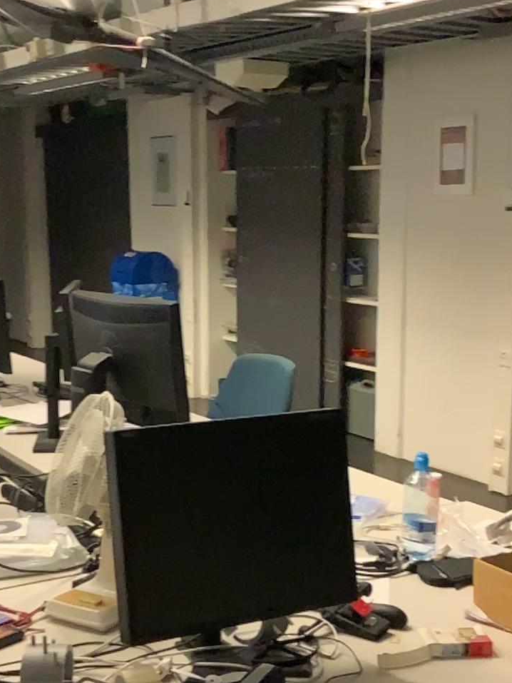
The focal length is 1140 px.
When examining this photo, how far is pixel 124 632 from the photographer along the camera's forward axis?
1.86 metres

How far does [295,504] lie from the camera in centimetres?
194

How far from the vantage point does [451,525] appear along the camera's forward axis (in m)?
2.72

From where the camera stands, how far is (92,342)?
310 centimetres

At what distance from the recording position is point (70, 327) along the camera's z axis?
10.5 ft

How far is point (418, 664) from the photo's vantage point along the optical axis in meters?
1.94

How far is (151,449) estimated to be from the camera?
182 centimetres

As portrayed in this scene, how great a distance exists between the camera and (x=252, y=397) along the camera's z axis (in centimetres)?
369

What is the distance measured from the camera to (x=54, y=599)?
2.23 m
